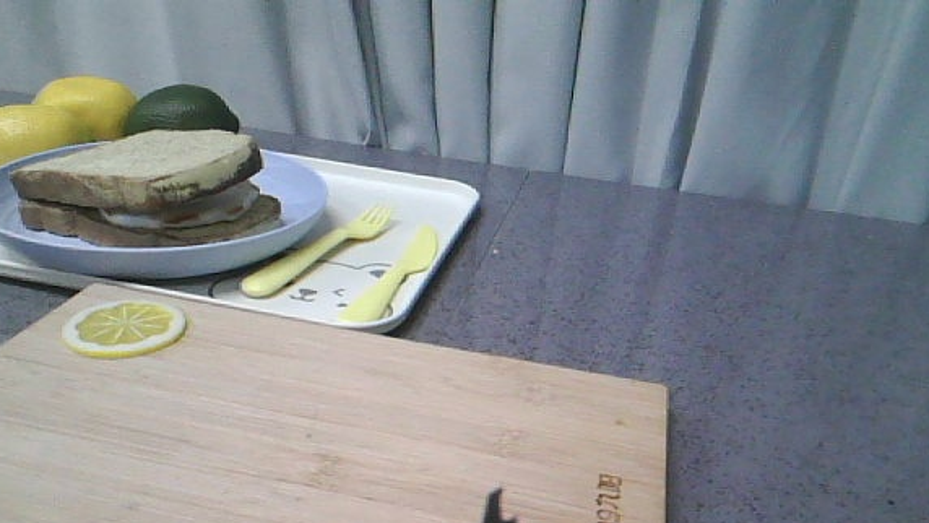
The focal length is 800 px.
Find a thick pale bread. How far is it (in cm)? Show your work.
Location: (145, 171)
Opposite edges: (44, 200), (255, 142)
Size in the image = sqrt((255 - 44)^2 + (200 - 142)^2) = 219 px
True size: about 13.4 cm
Depth = focal length * true size / size in the image = 800 * 13.4 / 219 = 48.9 cm
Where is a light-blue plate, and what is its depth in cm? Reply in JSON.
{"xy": [296, 185], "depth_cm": 62.1}
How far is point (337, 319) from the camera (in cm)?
46.2
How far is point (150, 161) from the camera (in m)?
0.49
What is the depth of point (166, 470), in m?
0.33
